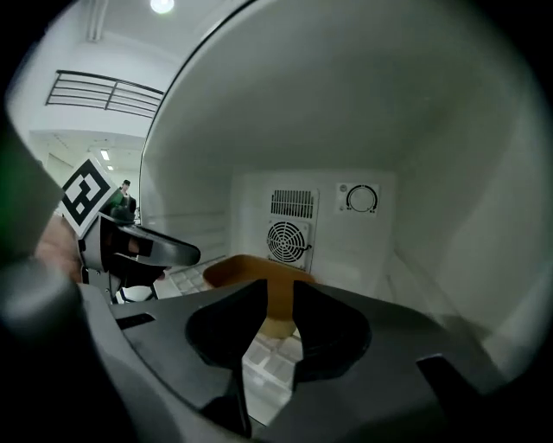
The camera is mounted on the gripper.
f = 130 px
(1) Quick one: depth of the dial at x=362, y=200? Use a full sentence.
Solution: The camera is separated from the dial at x=362, y=200 by 17.6 centimetres.
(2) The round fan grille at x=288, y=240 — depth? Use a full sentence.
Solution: Relative to the camera, the round fan grille at x=288, y=240 sits at a depth of 23.8 centimetres.
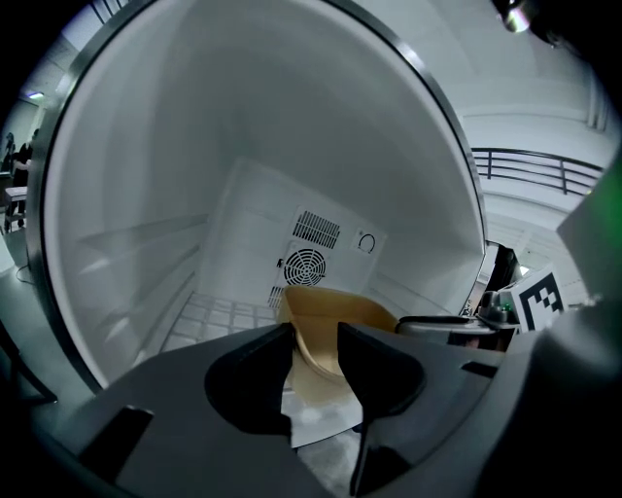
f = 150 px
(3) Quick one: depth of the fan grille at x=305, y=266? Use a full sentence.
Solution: The camera is separated from the fan grille at x=305, y=266 by 26.2 centimetres.
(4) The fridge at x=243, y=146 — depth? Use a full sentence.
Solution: Relative to the camera, the fridge at x=243, y=146 sits at a depth of 15.3 centimetres.
